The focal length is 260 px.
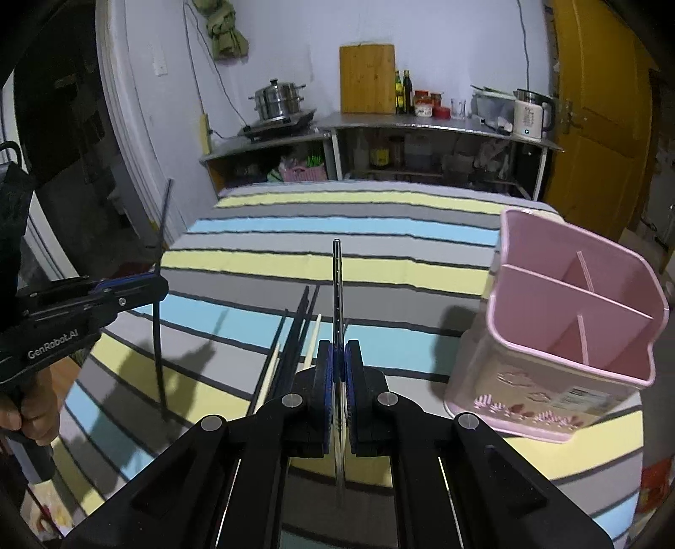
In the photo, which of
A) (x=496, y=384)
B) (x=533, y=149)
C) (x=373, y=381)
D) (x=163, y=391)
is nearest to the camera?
(x=373, y=381)

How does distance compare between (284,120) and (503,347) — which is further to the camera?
(284,120)

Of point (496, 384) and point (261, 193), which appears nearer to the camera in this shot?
point (496, 384)

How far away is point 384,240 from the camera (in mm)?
358

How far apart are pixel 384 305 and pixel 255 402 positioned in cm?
16.4

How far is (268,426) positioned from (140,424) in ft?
0.85

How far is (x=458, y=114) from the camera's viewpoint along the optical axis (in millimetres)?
1082

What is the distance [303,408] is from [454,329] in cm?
21.2

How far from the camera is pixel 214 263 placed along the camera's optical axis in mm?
376

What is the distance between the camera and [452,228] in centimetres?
36.5

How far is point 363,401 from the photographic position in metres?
0.08

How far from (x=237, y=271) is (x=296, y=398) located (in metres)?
0.31

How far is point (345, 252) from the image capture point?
349 mm

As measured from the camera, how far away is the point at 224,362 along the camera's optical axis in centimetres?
24.7

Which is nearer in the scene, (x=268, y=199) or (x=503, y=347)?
(x=503, y=347)

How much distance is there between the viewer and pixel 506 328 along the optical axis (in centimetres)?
14.4

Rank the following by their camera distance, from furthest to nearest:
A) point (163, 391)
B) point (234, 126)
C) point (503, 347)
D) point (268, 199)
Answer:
point (234, 126), point (268, 199), point (163, 391), point (503, 347)

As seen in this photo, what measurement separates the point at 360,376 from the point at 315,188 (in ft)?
1.63

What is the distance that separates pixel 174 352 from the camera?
0.26m

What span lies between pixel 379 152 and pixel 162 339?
1.39 metres

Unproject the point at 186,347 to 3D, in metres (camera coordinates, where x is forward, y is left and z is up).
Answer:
(0.265, 0.176, -0.077)

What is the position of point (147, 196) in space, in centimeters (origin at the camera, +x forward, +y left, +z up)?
(101.9, 96.0, 44.4)

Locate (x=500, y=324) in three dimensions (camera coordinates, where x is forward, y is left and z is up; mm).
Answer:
(144, -109, -27)
